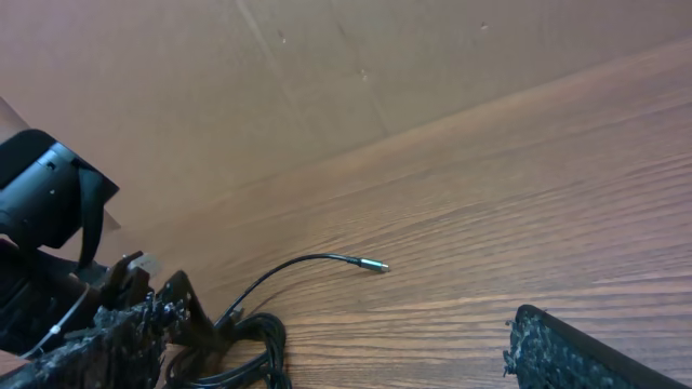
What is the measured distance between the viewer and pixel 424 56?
54.7 cm

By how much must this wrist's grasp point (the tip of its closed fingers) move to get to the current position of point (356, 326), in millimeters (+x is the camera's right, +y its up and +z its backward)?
(12, -85, -219)

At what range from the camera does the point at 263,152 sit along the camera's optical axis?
2.365 feet

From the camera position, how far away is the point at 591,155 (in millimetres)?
353

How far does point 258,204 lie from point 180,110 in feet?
0.875

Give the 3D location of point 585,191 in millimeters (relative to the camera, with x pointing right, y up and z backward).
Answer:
(221, 1, -317)

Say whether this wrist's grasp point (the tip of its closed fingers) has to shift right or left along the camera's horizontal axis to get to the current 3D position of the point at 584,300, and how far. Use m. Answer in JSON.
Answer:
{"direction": "right", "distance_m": 0.167}

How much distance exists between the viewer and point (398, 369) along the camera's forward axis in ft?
0.861

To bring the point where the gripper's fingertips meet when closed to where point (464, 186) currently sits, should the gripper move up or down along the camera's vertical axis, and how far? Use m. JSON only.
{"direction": "up", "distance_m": 0.042}

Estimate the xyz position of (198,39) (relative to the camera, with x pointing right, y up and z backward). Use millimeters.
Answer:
(-258, 273, -621)

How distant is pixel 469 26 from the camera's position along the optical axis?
1.667 feet

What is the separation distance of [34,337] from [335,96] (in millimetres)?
507

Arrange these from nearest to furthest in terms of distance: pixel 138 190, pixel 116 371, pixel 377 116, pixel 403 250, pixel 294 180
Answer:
pixel 116 371 → pixel 403 250 → pixel 377 116 → pixel 294 180 → pixel 138 190

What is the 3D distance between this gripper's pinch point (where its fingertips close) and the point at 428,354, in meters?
0.198

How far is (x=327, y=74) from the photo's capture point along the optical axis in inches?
23.62

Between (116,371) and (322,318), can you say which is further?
(322,318)

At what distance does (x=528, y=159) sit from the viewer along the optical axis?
1.293 ft

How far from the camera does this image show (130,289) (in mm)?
273

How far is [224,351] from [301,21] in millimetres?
488

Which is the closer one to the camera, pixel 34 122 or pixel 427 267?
pixel 427 267

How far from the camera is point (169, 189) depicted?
0.847 m

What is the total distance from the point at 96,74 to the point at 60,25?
0.099m

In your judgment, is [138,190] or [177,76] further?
[138,190]

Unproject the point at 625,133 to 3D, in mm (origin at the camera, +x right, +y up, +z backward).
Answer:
(288, 60, -354)

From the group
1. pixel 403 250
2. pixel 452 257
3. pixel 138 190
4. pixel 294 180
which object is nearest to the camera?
pixel 452 257

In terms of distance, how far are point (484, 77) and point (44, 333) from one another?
1.924ft

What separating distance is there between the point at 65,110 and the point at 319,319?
32.18 inches
